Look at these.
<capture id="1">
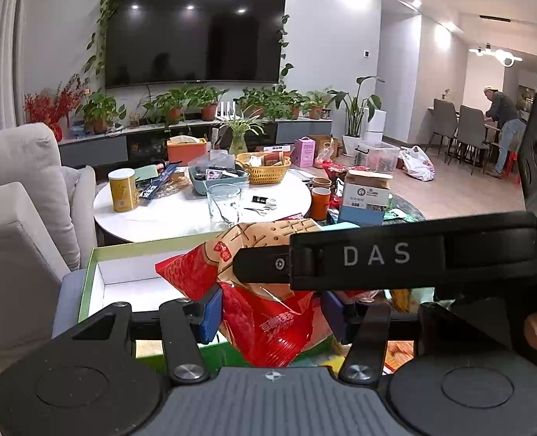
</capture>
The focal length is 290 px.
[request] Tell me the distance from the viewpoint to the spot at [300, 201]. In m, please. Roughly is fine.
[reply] 0.9 metres
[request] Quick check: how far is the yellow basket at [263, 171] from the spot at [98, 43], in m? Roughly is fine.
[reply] 1.9 metres
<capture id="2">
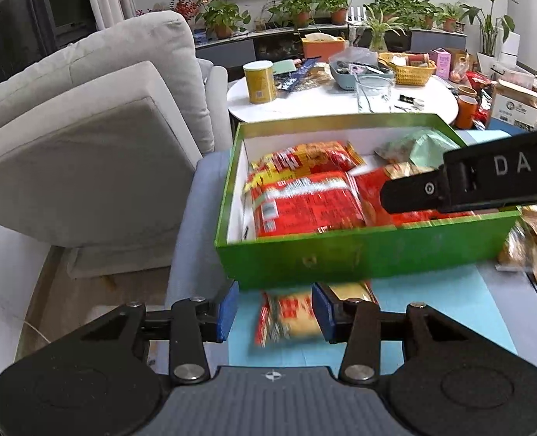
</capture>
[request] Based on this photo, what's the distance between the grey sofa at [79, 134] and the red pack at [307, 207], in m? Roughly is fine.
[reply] 0.3 metres
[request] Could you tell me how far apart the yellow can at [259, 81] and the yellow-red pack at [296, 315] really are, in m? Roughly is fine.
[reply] 0.7 metres
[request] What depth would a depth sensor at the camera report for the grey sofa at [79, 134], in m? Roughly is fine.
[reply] 0.3 metres
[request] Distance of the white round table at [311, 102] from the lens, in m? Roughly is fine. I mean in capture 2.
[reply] 0.8 metres
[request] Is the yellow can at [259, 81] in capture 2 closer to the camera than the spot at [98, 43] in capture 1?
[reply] yes
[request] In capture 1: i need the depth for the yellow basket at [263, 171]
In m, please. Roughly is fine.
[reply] 1.0 metres
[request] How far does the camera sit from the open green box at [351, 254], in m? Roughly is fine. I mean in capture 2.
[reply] 0.2 metres
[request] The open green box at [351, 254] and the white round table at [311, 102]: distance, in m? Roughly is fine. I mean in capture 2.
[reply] 0.7 metres
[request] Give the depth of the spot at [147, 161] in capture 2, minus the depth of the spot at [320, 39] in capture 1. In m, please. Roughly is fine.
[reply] -2.2 metres
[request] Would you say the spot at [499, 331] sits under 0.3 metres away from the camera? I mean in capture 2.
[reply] yes
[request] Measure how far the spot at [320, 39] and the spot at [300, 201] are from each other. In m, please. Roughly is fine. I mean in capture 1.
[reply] 2.5 metres
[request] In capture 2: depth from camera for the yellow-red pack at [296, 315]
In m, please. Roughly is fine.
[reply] 0.2 metres
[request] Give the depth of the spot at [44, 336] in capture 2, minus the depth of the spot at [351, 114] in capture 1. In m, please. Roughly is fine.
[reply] -2.3 metres
